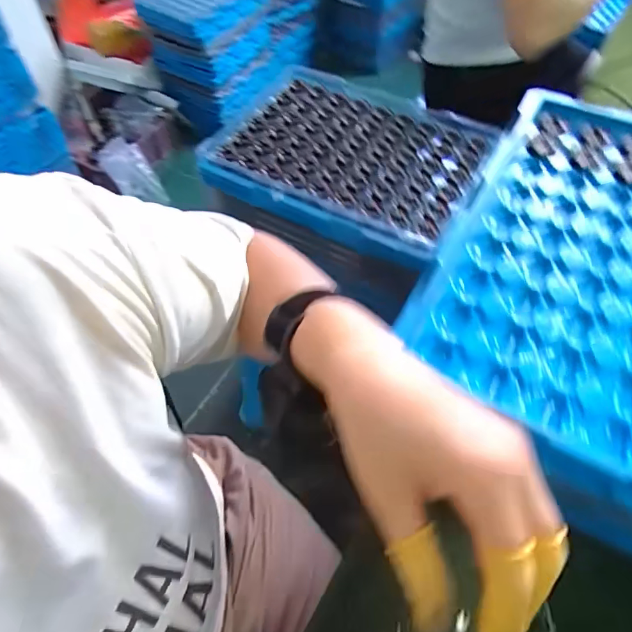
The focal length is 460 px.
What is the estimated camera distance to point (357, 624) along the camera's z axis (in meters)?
0.316

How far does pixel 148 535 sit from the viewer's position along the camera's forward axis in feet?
0.815

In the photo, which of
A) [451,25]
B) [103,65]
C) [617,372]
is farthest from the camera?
[103,65]

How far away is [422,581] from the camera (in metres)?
0.192

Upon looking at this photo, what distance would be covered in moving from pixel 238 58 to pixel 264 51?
157 mm

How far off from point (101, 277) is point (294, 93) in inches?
24.79

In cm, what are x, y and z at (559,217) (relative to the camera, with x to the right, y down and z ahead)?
(21.0, -8.5, 39.8)

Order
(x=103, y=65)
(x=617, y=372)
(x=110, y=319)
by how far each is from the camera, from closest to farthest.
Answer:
1. (x=110, y=319)
2. (x=617, y=372)
3. (x=103, y=65)

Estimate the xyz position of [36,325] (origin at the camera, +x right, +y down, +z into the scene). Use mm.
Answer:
(-118, 4, 196)

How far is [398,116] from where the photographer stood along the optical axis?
706 mm

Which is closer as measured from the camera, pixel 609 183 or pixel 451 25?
pixel 609 183

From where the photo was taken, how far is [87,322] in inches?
8.40

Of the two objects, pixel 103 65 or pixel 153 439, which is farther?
pixel 103 65

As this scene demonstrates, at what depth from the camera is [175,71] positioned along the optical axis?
167.4cm

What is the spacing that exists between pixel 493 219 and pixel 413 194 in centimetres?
24.0

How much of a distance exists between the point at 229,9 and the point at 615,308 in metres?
1.884

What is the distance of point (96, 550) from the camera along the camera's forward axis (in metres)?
0.225

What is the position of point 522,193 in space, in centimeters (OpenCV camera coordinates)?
(18.9, -11.2, 42.2)

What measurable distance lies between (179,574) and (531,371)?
10.20 inches

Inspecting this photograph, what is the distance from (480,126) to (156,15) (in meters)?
1.469

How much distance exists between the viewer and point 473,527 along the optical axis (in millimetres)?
184

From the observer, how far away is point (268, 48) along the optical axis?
1.787 metres
